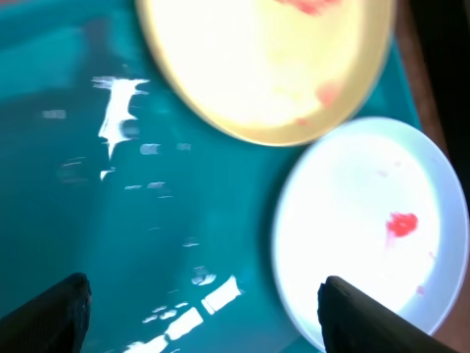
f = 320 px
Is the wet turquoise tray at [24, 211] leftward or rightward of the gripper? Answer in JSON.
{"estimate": "left"}
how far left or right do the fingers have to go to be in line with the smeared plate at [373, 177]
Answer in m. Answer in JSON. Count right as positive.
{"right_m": 0.138}
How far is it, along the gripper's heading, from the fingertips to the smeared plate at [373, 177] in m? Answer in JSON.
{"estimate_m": 0.164}
